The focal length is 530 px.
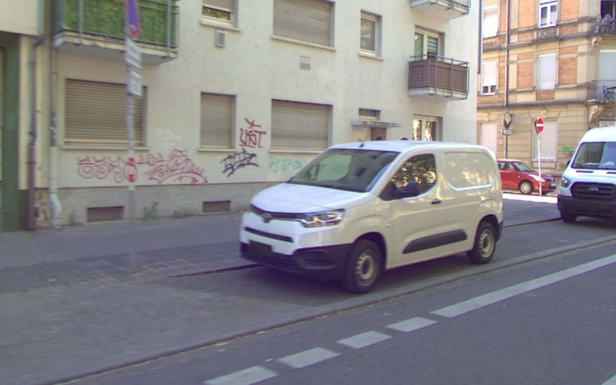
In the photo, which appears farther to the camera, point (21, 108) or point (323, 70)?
point (323, 70)

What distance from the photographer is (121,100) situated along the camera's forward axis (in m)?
10.7

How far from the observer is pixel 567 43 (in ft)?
103

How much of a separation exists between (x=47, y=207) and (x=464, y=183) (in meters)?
7.37

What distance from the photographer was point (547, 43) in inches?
1274

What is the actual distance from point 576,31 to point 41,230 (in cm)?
3111

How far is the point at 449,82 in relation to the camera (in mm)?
16959

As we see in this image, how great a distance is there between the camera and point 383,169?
661 cm

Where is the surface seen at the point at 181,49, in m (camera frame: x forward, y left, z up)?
(11.36, 2.76, 2.99)

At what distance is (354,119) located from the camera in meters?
15.1

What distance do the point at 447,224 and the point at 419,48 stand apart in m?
11.3

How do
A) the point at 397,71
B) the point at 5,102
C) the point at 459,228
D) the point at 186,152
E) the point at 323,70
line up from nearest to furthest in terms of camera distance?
the point at 459,228 → the point at 5,102 → the point at 186,152 → the point at 323,70 → the point at 397,71

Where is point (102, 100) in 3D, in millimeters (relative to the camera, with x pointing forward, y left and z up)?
(10257, 4065, 1737)

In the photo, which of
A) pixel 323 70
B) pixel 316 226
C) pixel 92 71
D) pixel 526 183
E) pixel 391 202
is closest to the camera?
pixel 316 226

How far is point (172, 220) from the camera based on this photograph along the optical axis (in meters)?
10.9

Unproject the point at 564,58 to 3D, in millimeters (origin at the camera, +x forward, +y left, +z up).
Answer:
(31680, -14879, 7517)

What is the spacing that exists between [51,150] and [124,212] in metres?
1.90

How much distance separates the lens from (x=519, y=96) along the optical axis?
33.7 metres

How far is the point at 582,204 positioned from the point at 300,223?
9.70 meters

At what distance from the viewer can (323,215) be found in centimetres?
622

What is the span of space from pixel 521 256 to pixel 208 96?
7.27 m

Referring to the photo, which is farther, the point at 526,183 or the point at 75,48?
the point at 526,183
